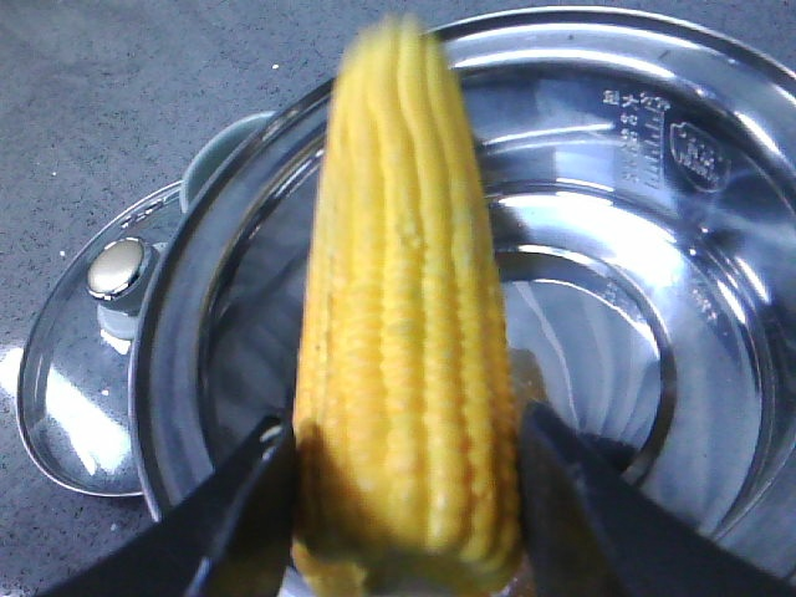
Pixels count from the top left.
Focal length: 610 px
### Viewed from the camera, which direction does the lid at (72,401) move if it trades places with the corn: left or right? Return JSON.
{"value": "right"}

### If this photo were rotated 90 degrees clockwise, would the lid be below or above the corn? Return JSON.
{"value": "above"}

### If a depth image from this camera shows near things brighter, would the corn appear brighter than the lid? Return JSON.
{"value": "yes"}

